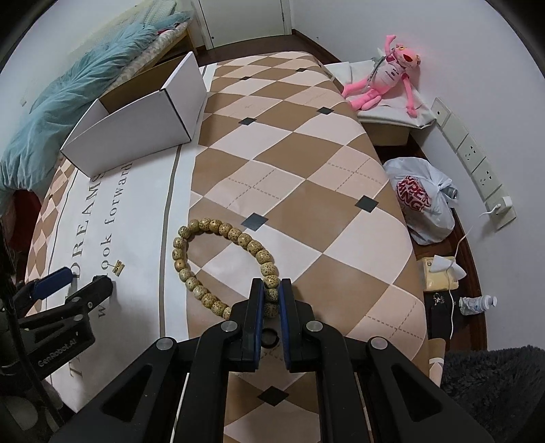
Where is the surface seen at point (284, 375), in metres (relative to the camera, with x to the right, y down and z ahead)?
(0.008, 0.088, 0.108)

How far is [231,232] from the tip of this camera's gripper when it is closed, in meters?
0.049

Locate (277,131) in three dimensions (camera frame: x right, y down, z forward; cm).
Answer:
(0.6, -9.7, 18.8)

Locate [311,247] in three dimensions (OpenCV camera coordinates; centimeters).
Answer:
(2.7, 1.0, 13.9)

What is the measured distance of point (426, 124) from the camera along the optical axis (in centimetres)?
50.1

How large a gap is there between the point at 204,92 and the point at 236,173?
0.164m

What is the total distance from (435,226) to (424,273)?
135 mm

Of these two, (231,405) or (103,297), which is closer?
(231,405)

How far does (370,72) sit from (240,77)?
736 millimetres

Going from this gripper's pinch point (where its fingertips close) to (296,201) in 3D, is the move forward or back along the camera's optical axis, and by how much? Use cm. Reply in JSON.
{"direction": "forward", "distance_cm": 2.4}

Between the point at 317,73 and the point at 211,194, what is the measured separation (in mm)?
237

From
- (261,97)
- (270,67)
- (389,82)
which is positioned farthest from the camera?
(389,82)

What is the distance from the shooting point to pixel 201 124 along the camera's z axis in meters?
0.211

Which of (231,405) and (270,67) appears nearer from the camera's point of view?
(231,405)

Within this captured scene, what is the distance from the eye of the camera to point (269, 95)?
0.717ft

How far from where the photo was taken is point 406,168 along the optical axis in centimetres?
53.3

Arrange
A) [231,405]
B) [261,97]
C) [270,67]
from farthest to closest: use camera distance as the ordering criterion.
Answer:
1. [270,67]
2. [261,97]
3. [231,405]

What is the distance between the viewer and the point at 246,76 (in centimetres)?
25.3

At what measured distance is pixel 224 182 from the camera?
0.557 ft

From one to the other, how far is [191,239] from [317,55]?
5.749 feet

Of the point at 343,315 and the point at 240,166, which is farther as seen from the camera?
the point at 240,166

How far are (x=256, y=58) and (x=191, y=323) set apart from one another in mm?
408

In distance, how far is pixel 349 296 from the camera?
122 millimetres

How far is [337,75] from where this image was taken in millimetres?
656

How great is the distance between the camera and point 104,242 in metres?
0.164

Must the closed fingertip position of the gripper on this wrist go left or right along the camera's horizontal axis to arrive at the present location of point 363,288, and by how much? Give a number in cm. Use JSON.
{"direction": "right", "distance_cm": 5.9}

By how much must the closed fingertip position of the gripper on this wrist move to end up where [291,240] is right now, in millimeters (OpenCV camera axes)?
(13, -31, 13)
